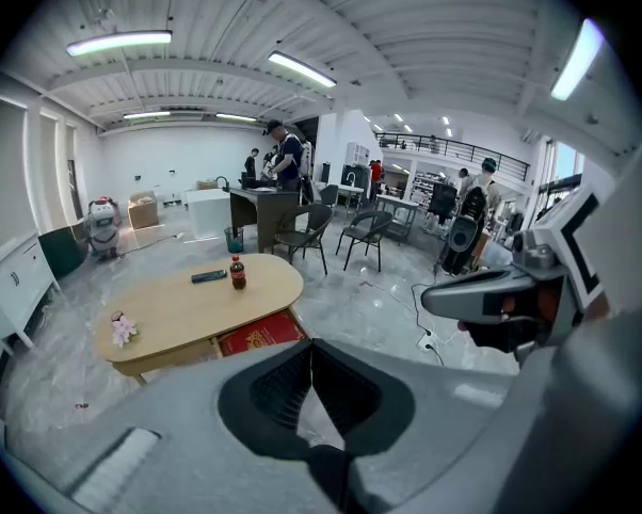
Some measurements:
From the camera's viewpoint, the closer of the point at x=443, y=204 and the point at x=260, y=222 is the point at x=260, y=222.
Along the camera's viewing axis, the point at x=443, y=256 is 217 centimetres out.
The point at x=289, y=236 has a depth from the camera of 149 centimetres.
